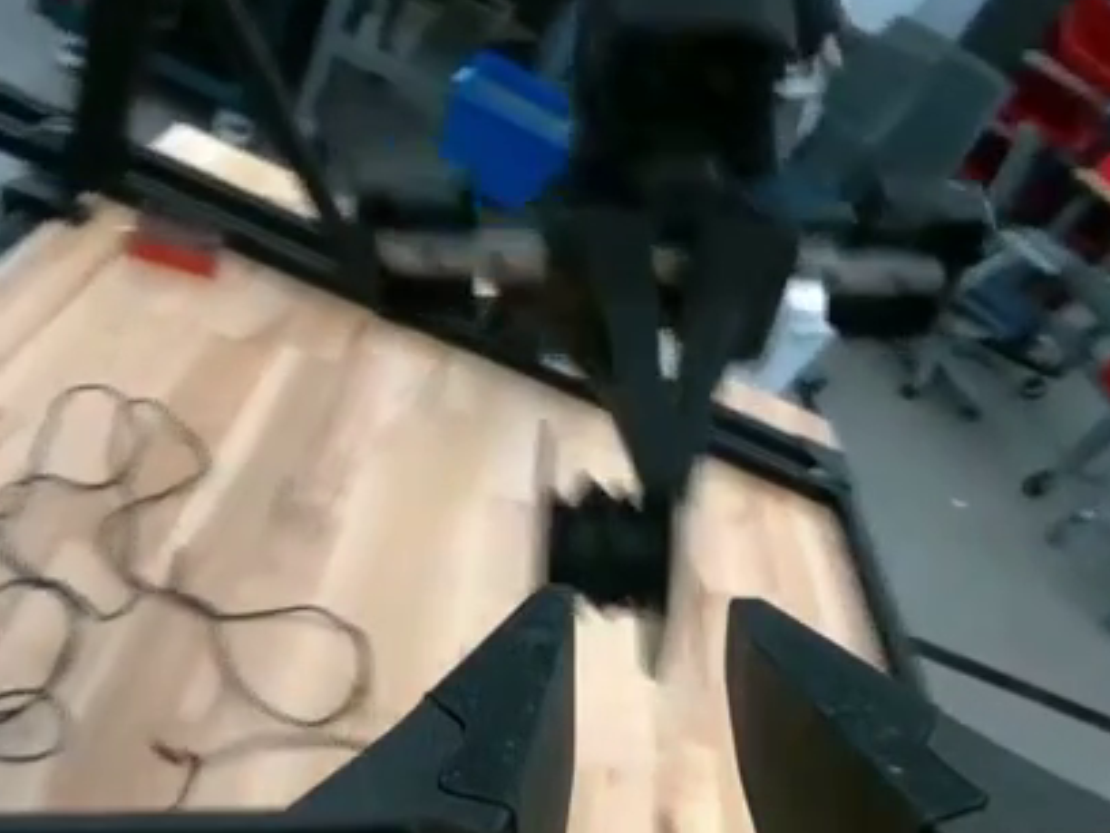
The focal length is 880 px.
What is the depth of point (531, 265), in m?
0.26
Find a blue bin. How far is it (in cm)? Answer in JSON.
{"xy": [510, 118], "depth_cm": 198.7}
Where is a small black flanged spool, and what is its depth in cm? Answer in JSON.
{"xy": [608, 532], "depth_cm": 22.8}
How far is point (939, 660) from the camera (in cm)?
221.8
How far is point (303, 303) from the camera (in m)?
0.71
